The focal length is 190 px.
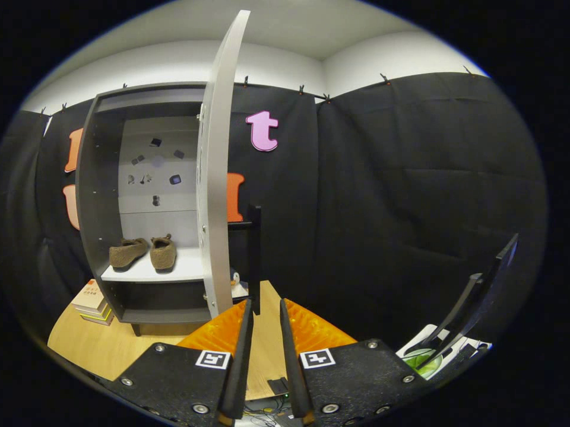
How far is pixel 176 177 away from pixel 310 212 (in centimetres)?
72.8

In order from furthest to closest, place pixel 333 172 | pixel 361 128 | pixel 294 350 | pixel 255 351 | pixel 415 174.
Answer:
pixel 333 172 → pixel 361 128 → pixel 415 174 → pixel 255 351 → pixel 294 350

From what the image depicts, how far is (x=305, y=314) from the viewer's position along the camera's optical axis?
114mm

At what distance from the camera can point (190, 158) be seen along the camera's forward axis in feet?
2.21

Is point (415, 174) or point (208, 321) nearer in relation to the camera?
point (208, 321)

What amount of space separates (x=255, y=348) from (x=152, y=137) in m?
0.96

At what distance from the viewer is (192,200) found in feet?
2.27

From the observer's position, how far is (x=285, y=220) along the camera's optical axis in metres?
1.05

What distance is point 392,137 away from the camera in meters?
0.73

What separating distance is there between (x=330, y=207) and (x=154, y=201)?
875 mm

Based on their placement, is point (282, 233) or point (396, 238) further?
point (282, 233)

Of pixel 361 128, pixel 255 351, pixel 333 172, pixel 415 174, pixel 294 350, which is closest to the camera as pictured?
pixel 294 350

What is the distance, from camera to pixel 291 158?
101.3cm

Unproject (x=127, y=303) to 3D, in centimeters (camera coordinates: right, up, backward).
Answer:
(-55.1, -36.8, -44.9)

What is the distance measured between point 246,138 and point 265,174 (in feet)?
0.77

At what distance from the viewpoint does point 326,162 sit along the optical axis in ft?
3.47

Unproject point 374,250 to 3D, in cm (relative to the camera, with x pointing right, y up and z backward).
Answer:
(43.5, -19.7, -84.9)

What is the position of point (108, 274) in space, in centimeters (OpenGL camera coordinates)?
(-49.1, -19.4, -35.2)

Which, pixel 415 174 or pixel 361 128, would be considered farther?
pixel 361 128

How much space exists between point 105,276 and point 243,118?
0.98 metres

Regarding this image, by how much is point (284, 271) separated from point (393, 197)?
2.442 ft

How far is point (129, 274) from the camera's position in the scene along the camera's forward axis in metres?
0.39

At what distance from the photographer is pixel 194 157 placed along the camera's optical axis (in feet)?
2.23
